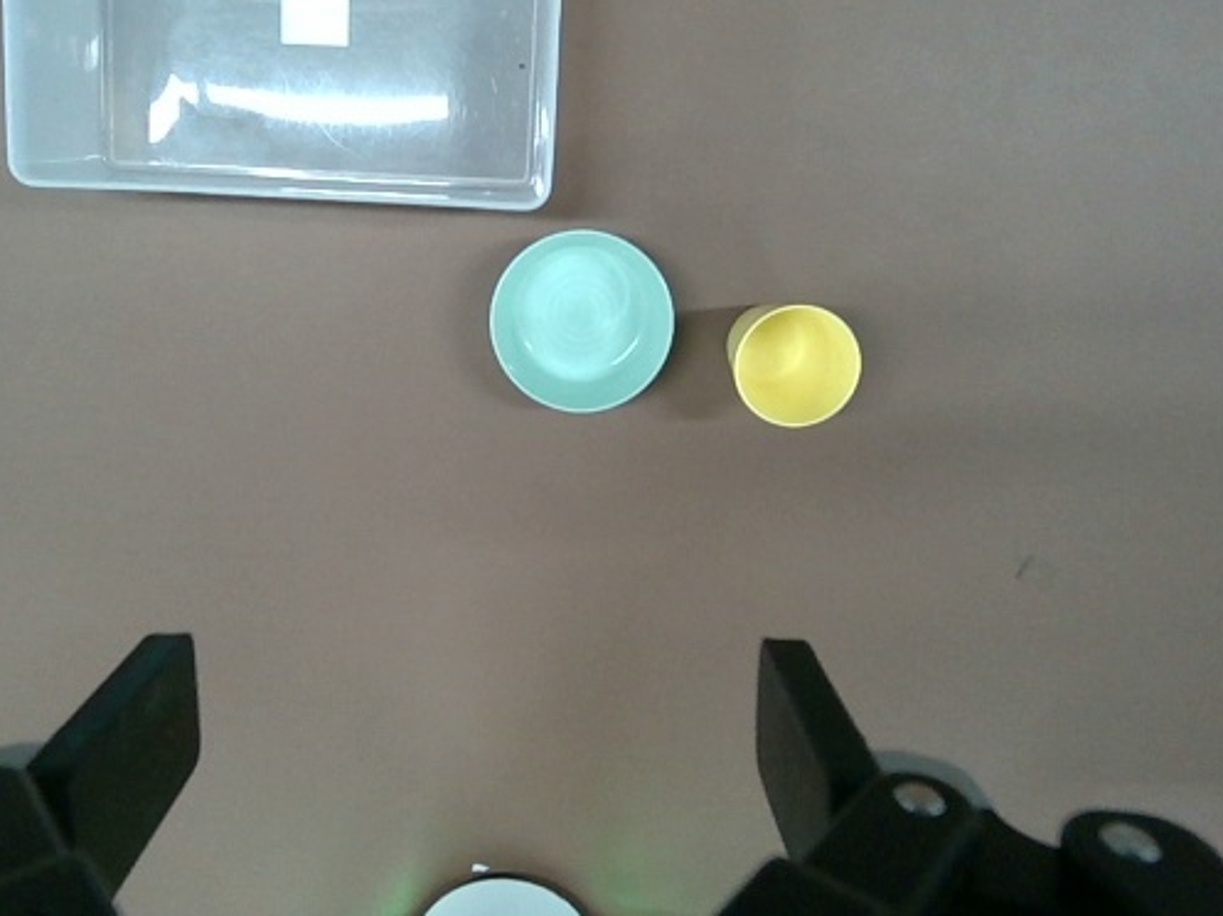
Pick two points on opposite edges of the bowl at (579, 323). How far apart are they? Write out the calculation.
Actual size ≈ 12.3 cm
Edge pixels: (490, 321), (675, 321)
Apparent size = 675 − 490 = 185 px
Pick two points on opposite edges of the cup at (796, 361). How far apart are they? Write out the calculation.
Actual size ≈ 7.8 cm
Edge pixels: (796, 306), (796, 427)
Apparent size = 427 − 306 = 121 px
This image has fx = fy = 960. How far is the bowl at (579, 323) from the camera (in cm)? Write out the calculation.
Distance from the camera = focal length × actual size / apparent size = 960 × 12.3 / 185 = 63.8 cm
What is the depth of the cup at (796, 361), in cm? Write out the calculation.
Distance from the camera = focal length × actual size / apparent size = 960 × 7.8 / 121 = 61.9 cm
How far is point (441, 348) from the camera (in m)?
0.668
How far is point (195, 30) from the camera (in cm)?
63.6
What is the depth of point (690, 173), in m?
0.647
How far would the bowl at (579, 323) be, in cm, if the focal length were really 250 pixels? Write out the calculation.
Distance from the camera = focal length × actual size / apparent size = 250 × 12.3 / 185 = 16.6 cm
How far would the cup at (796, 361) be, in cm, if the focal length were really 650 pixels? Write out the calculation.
Distance from the camera = focal length × actual size / apparent size = 650 × 7.8 / 121 = 41.9 cm
